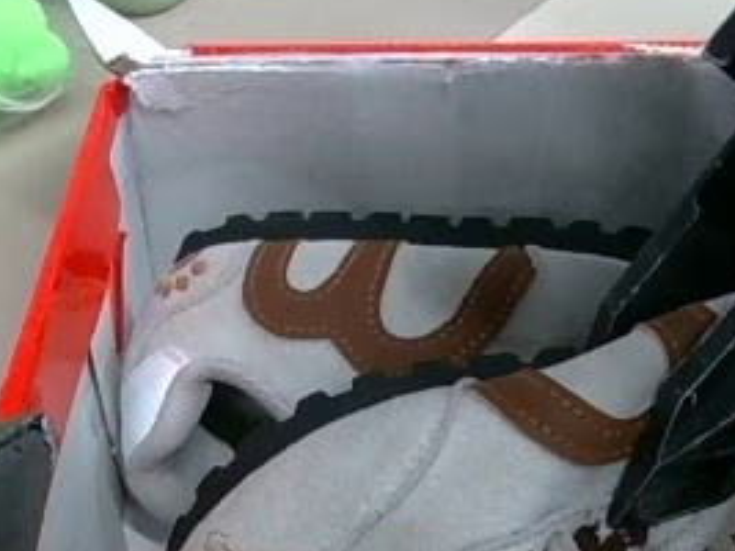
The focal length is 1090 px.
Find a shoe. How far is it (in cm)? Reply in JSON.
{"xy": [290, 304], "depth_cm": 22.7}
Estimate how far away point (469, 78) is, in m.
0.243
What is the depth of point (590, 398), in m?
0.184
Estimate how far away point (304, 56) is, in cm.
24.8
